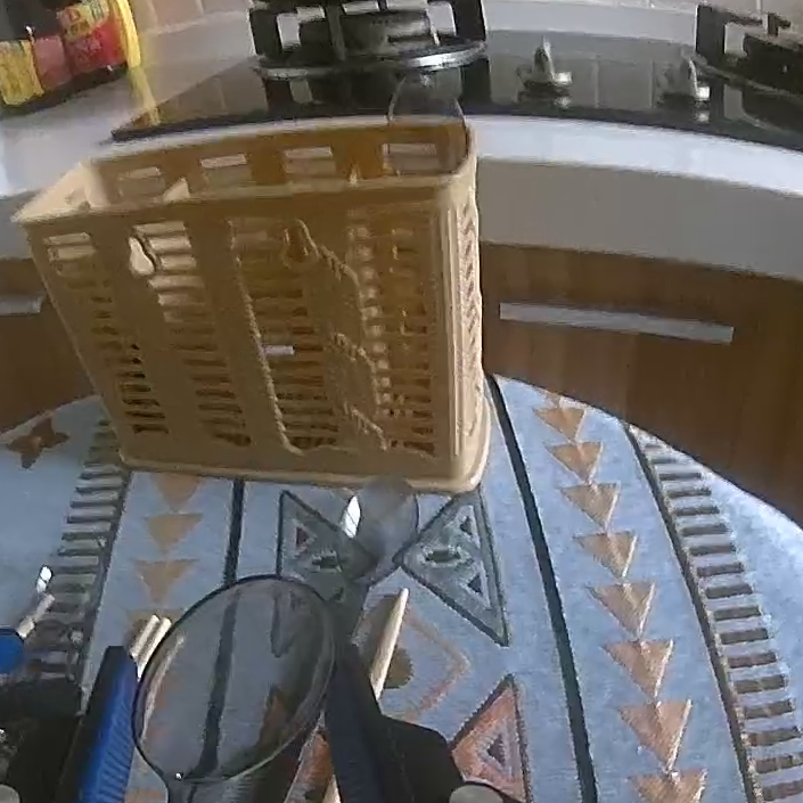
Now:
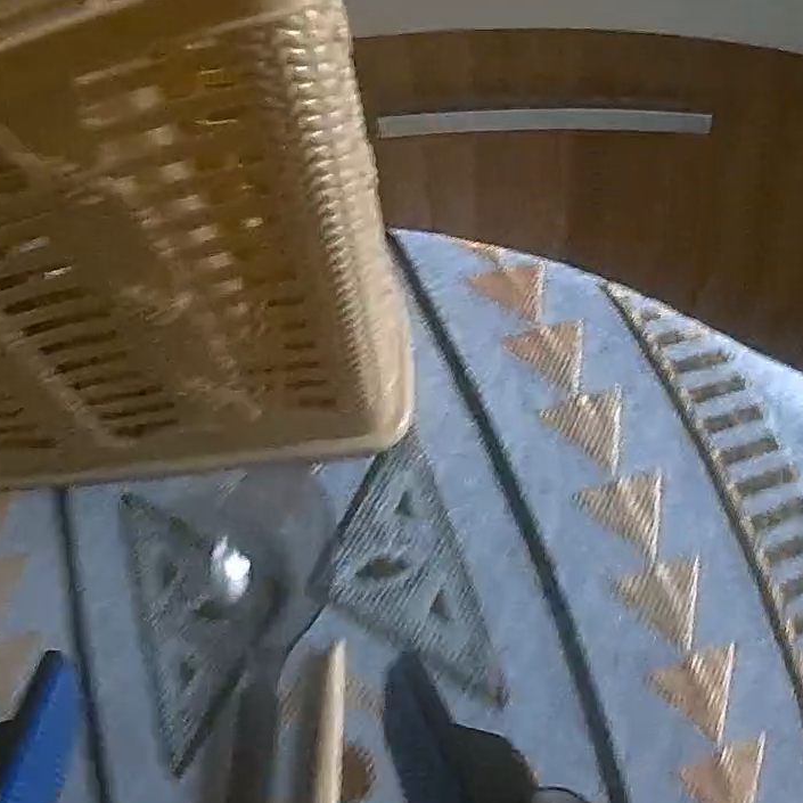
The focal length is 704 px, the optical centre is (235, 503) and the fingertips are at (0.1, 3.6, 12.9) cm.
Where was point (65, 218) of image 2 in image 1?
[321, 281]
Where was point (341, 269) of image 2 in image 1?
[453, 369]
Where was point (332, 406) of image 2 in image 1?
[432, 451]
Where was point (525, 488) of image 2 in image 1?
[544, 527]
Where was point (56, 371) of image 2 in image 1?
[273, 382]
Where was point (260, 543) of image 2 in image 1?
[366, 532]
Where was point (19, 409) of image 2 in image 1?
[239, 407]
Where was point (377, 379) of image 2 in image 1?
[463, 440]
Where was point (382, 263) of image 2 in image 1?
[477, 373]
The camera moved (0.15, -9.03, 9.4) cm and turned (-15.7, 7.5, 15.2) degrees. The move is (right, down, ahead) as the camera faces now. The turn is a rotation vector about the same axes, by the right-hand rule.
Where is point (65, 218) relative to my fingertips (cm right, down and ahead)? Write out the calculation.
In image 1: (321, 281)
Lens distortion: large, but it mostly cancels out here
Without the rotation = (321, 281) rotated by (15.7, -7.5, -15.2) degrees = (137, 40)
Disparity in y = 40 - 218 = -178 px
Pixels from centre = 40 - 503 = -463 px
Depth = (focal length * move down - pixels from centre * move ahead) / disparity = (704 * (-9.03) - (-463) * 9.4) / (-178) = (-6357.12 - (-4352.2)) / (-178) = -2004.92 / (-178) = 11.3 cm
Right of the camera ~ -3.0 cm
Down from the camera ~ -5.0 cm
Offset = (right, down, depth) - fingertips = (-3.0, -5.0, 11.3) - (0.1, 3.6, 12.9) = (-3.1, -8.6, -1.6) cm
Between the fingers? no
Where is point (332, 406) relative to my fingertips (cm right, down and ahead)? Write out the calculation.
In image 1: (432, 451)
Lens distortion: small
Without the rotation = (432, 451) rotated by (15.7, -7.5, -15.2) degrees = (299, 213)
Disparity in y = 213 - 406 = -193 px
Pixels from centre = 213 - 503 = -290 px
Depth = (focal length * move down - pixels from centre * move ahead) / disparity = (704 * (-9.03) - (-290) * 9.4) / (-193) = (-6357.12 - (-2726)) / (-193) = -3631.12 / (-193) = 18.8 cm
Right of the camera = (x - centre x) * depth / focal length = (332 - 235) * 18.8 / 704 = 2.6 cm
Down from the camera = (y - centre y) * depth / focal length = (406 - 503) * 18.8 / 704 = -2.6 cm
Offset = (right, down, depth) - fingertips = (2.6, -2.6, 18.8) - (0.1, 3.6, 12.9) = (2.5, -6.2, 5.9) cm
Between the fingers? no
